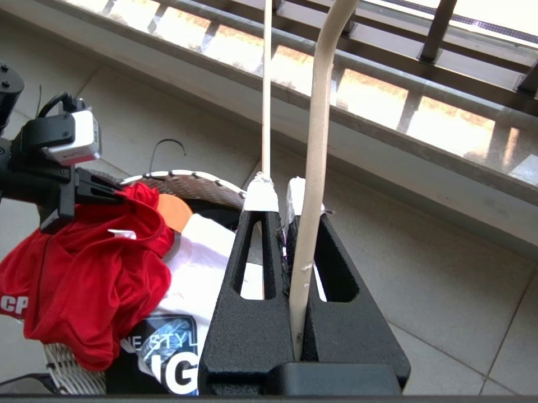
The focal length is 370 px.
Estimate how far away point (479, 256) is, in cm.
71.0
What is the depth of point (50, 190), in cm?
36.1
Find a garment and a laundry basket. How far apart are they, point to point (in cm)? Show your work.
Garment: at (82, 279), depth ≈ 39.1 cm
Laundry basket: at (192, 185), depth ≈ 52.6 cm
Difference in the image plane ≈ 14.4 cm
Depth difference = 52.6 - 39.1 = 13.5 cm
Total distance = sqrt(difference in the image plane^2 + depth difference^2) = sqrt(14.4^2 + 13.5^2) = 19.7 cm
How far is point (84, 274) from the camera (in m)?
0.39
